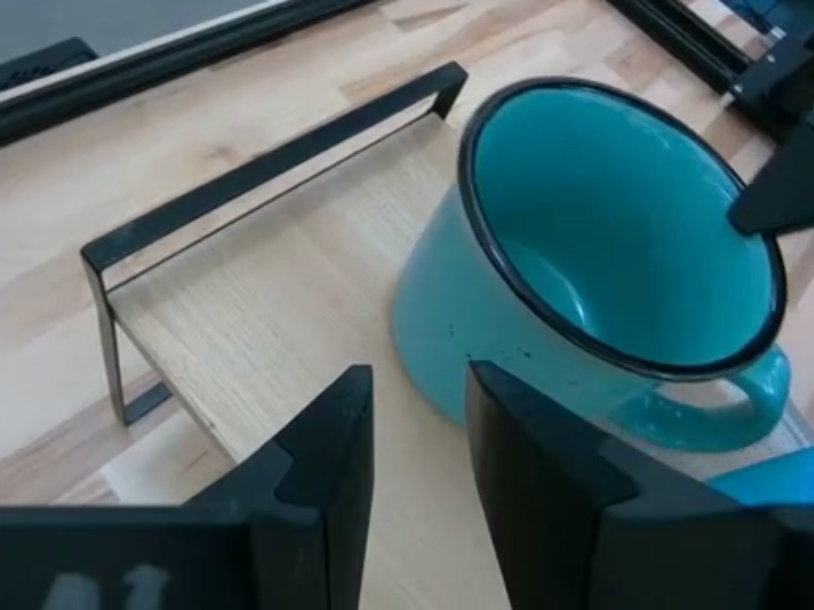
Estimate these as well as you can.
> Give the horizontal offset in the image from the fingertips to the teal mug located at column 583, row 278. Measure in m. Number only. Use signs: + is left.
-0.087
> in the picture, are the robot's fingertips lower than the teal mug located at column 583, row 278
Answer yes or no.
yes
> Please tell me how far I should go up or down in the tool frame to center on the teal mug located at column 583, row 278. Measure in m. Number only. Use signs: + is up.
-0.031
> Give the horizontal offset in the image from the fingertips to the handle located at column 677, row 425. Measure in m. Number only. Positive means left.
-0.110
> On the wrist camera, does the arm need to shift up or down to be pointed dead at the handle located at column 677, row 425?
down
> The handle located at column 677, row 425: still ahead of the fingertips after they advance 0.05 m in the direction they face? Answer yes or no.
yes
